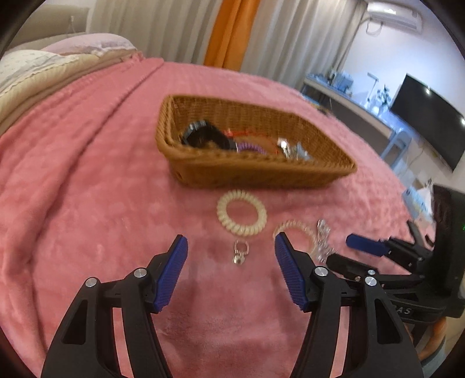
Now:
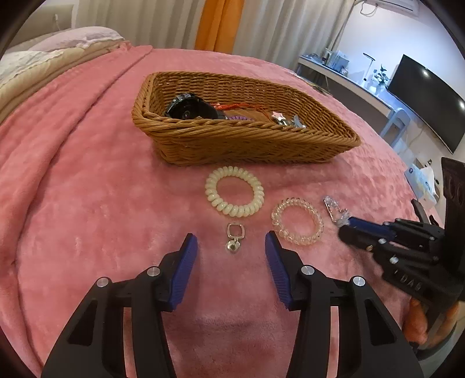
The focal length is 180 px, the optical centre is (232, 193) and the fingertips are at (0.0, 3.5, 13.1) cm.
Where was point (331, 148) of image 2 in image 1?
[329, 176]
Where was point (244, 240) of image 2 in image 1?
[249, 256]
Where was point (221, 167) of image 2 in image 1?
[231, 190]
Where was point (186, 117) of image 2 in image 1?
[201, 143]
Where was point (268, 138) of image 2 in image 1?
[273, 168]
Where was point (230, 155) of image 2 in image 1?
[238, 180]
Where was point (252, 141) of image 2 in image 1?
[259, 170]
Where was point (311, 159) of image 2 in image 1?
[311, 184]
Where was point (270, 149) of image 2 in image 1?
[274, 176]
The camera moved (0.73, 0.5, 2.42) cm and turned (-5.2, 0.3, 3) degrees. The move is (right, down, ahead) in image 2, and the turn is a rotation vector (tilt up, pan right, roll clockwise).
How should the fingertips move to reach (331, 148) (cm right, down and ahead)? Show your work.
Match in image 1: (329, 176)
Lens distortion: too large to triangulate
Estimated depth ~ 19.8 cm
Right of the camera ~ 12.6 cm
Down from the camera ~ -5.6 cm
Offset = (right, down, depth) - fingertips = (12.6, -5.6, 19.8) - (0.0, 3.5, 13.1) = (12.6, -9.1, 6.7) cm
Between the fingers? no
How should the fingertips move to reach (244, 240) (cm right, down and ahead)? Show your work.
Match in image 1: (249, 256)
Lens distortion: small
With the camera's turn undone = (249, 256) rotated by (5.2, -0.3, -3) degrees = (250, 237)
Parallax in x = 250 - 244 = 6 px, too small to triangulate
Estimated depth ~ 13.6 cm
Right of the camera ~ 1.0 cm
Down from the camera ~ 3.7 cm
Offset = (right, down, depth) - fingertips = (1.0, 3.7, 13.6) - (0.0, 3.5, 13.1) = (1.0, 0.2, 0.5) cm
Between the fingers? yes
